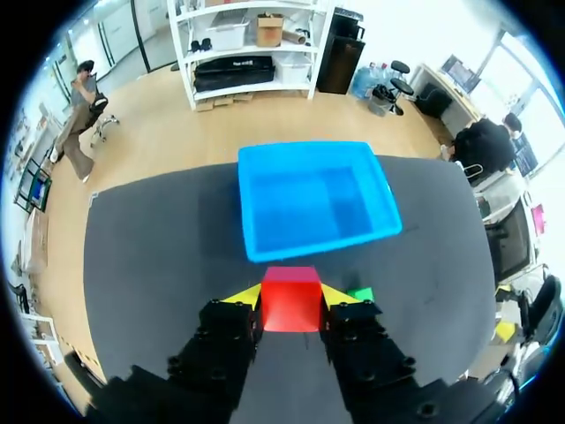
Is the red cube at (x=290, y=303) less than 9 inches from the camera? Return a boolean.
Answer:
true
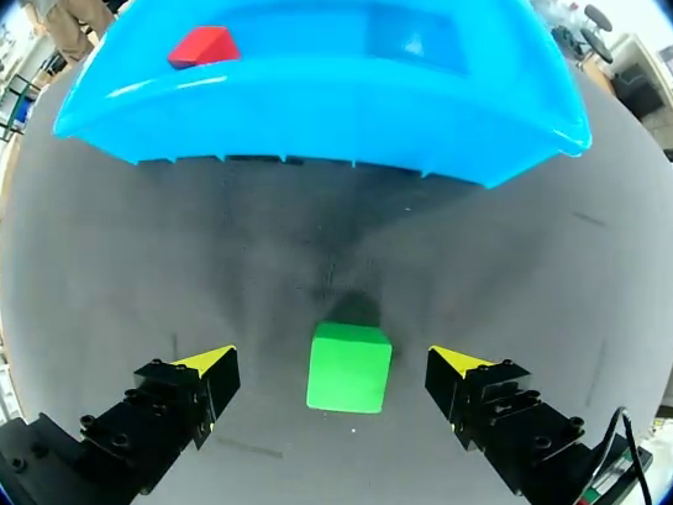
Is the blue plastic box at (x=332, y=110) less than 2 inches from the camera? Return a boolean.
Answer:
false
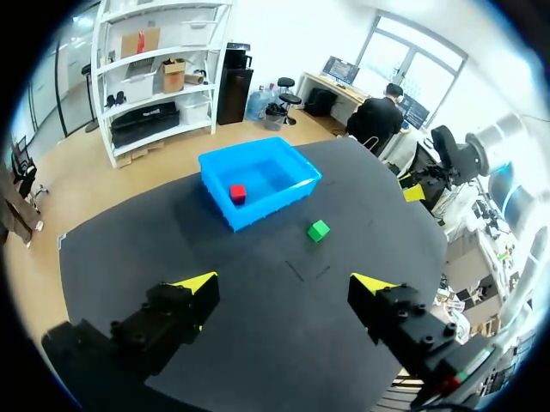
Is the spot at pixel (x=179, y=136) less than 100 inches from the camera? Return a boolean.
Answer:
true
